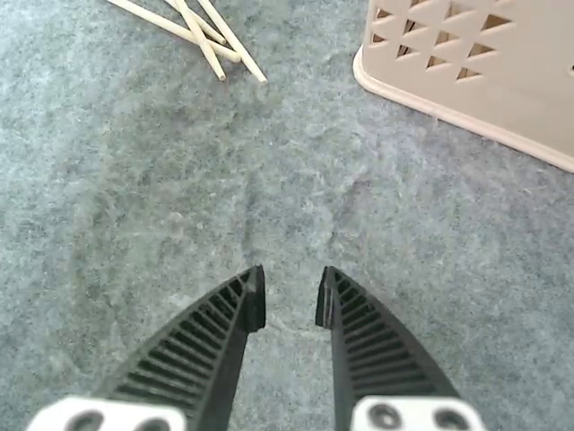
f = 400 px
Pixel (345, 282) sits 12.9 centimeters from the camera.
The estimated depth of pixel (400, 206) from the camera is 21.2 centimeters.
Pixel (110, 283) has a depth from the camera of 20.3 centimeters.
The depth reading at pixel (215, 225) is 21.1 centimeters.
